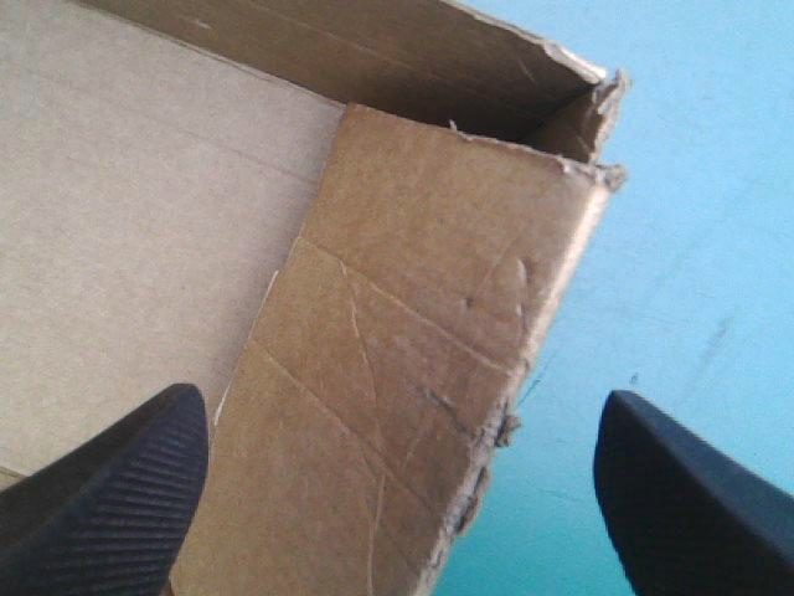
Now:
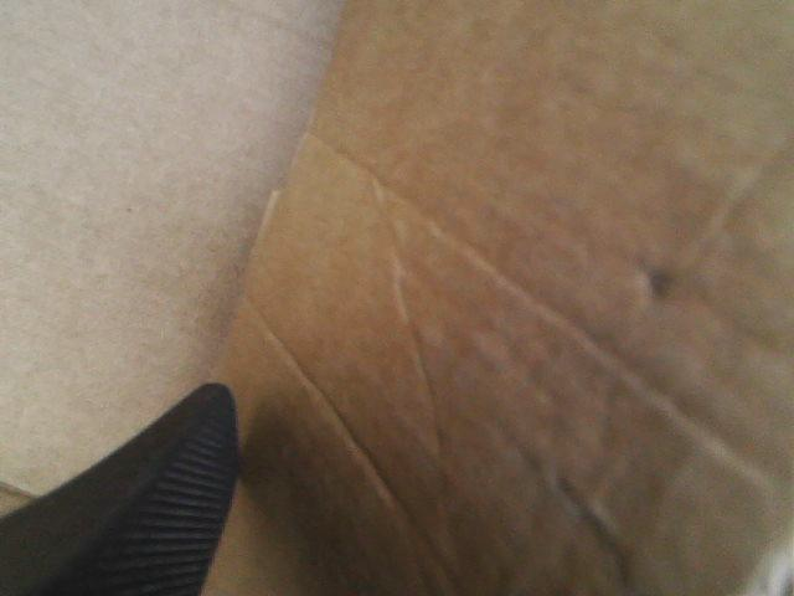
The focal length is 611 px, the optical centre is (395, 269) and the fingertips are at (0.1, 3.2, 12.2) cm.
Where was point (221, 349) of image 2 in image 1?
[234, 374]
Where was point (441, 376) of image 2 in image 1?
[377, 360]
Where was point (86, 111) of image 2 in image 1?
[159, 224]
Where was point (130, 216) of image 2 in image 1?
[184, 292]
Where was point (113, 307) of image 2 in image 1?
[166, 354]
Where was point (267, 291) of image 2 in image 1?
[269, 332]
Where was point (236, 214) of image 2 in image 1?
[255, 290]
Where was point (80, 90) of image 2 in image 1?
[156, 210]
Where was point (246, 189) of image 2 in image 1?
[262, 273]
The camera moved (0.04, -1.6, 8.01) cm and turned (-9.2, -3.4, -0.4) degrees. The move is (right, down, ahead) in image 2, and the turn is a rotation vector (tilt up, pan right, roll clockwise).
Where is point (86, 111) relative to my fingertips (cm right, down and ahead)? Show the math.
Same point in image 1: (159, 224)
Lens distortion: small
Corrected for the turn = (159, 224) rotated by (9.2, 3.4, 0.4) degrees = (195, 124)
Parallax in x = 195 − 86 = 109 px
Pixels from centre = 195 − 395 = -200 px
Depth = (focal length × move right − pixels from centre × move ahead) ÷ parallax = (611 × 0.04 − (-200) × 8.01) ÷ 109 = (24.44 − (-1602)) ÷ 109 = 1626.44 ÷ 109 = 14.9 cm
Right of the camera = (x − centre x) × depth ÷ focal length = (86 − 395) × 14.9 ÷ 611 = -7.5 cm
Down from the camera = (y − centre y) × depth ÷ focal length = (111 − 269) × 14.9 ÷ 611 = -3.9 cm
Offset = (right, down, depth) − fingertips = (-7.5, -3.9, 14.9) − (0.1, 3.2, 12.2) = (-7.6, -7.1, 2.7) cm
Between the fingers? no
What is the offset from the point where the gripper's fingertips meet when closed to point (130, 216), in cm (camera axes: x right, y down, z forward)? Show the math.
Same point in image 1: (184, 292)
Lens distortion: small
Corrected for the turn = (184, 292) rotated by (9.2, 3.4, 0.4) degrees = (223, 193)
Parallax in x = 223 − 130 = 93 px
Pixels from centre = 223 − 395 = -172 px
Depth = (focal length × move right − pixels from centre × move ahead) ÷ parallax = (611 × 0.04 − (-172) × 8.01) ÷ 93 = (24.44 − (-1377.72)) ÷ 93 = 1402.16 ÷ 93 = 15.1 cm
Right of the camera = (x − centre x) × depth ÷ focal length = (130 − 395) × 15.1 ÷ 611 = -6.5 cm
Down from the camera = (y − centre y) × depth ÷ focal length = (216 − 269) × 15.1 ÷ 611 = -1.3 cm
Offset = (right, down, depth) − fingertips = (-6.5, -1.3, 15.1) − (0.1, 3.2, 12.2) = (-6.6, -4.5, 2.9) cm
Between the fingers? no
